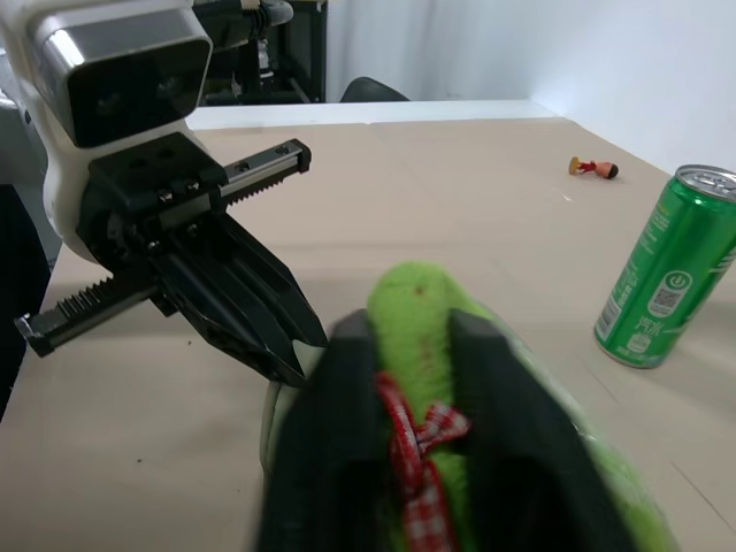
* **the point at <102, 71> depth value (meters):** 0.116
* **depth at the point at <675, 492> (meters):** 0.257
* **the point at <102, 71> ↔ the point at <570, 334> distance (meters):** 0.352
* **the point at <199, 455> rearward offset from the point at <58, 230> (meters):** 0.090
